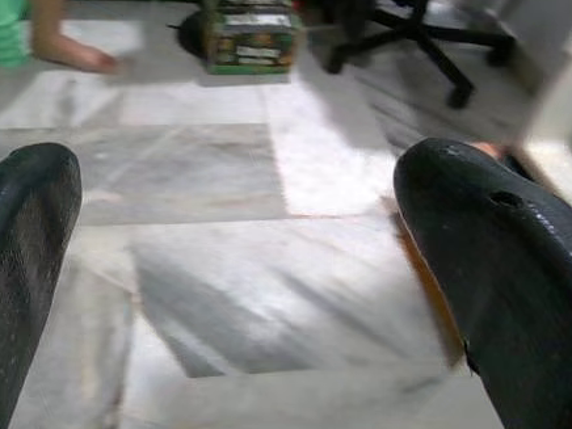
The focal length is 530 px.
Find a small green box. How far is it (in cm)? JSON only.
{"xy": [255, 28], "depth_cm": 130.7}
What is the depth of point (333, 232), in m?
1.02
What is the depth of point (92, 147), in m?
1.16
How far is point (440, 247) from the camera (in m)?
0.09
